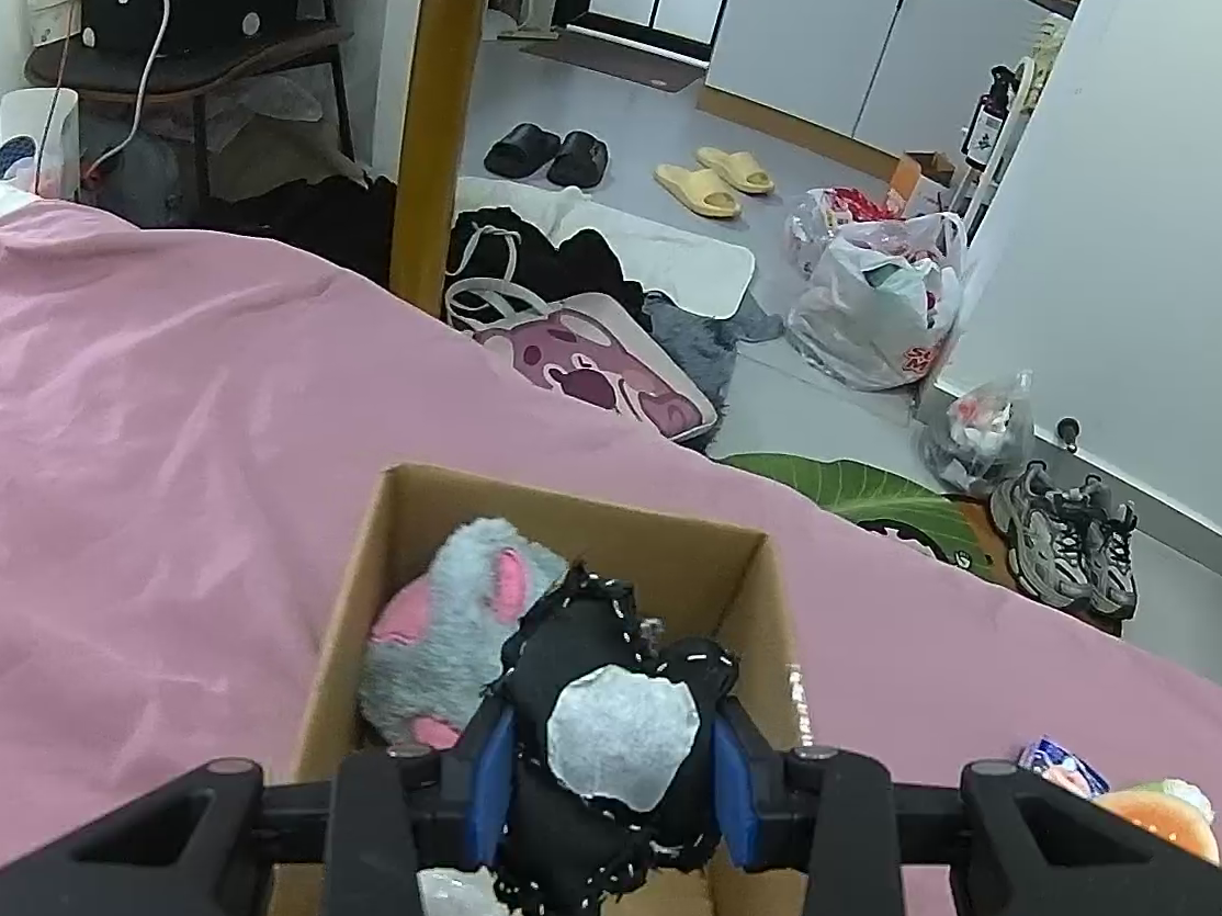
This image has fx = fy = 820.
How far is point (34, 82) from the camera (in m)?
0.865
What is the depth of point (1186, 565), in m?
1.276
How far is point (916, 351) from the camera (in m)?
1.295
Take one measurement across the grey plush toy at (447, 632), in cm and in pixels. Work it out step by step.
Actual span ≈ 8.7 cm
Edge pixels: (381, 735), (515, 529)
Apparent span = √((515 − 381)² + (735 − 529)²) = 246 px
